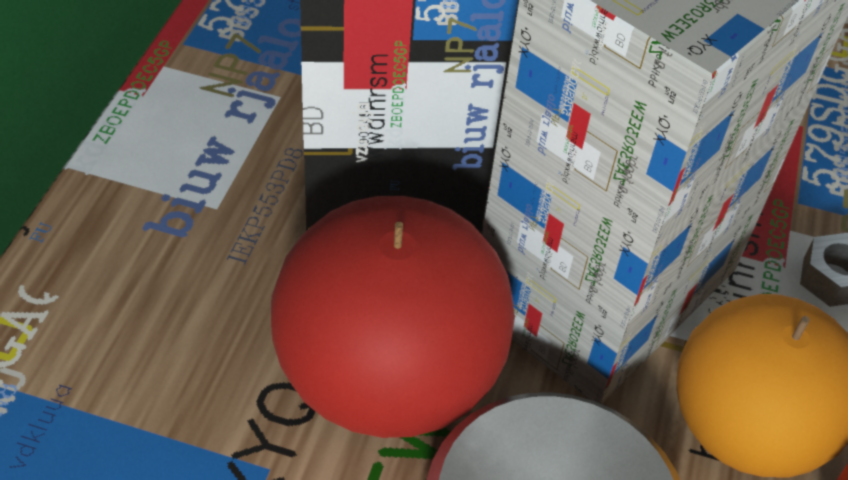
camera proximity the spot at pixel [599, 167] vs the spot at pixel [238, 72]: the spot at pixel [599, 167]
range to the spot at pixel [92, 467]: 39.6 centimetres
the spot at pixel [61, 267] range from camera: 44.9 centimetres
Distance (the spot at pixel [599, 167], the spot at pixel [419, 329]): 7.5 centimetres
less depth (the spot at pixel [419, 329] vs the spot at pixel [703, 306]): the spot at pixel [419, 329]
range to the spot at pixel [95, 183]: 47.8 centimetres
